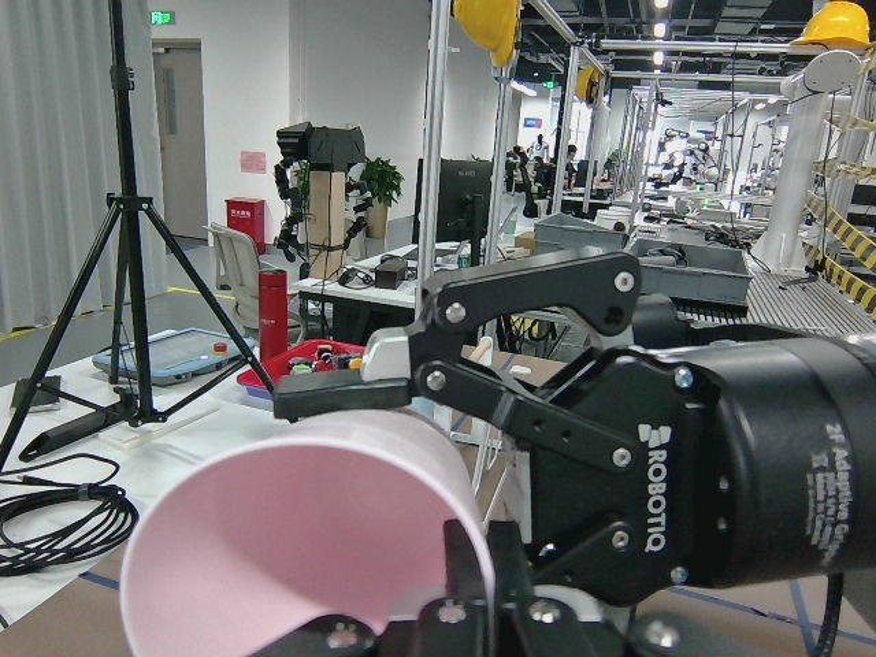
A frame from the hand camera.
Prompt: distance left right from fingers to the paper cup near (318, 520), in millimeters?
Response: left 53 mm

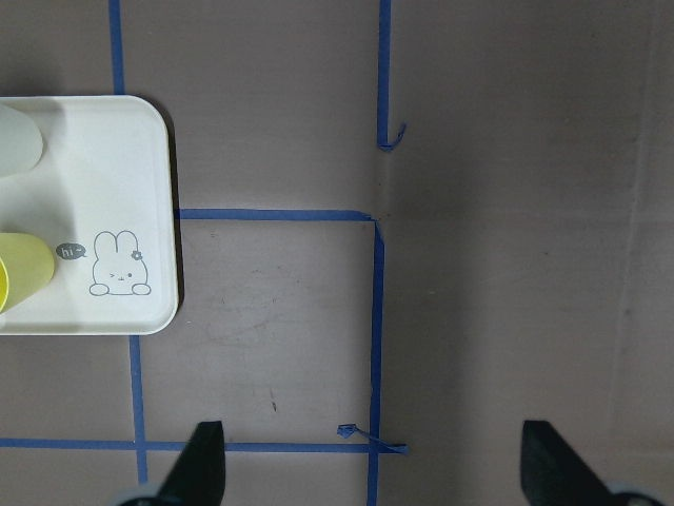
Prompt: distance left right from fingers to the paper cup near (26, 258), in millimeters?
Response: left 284 mm

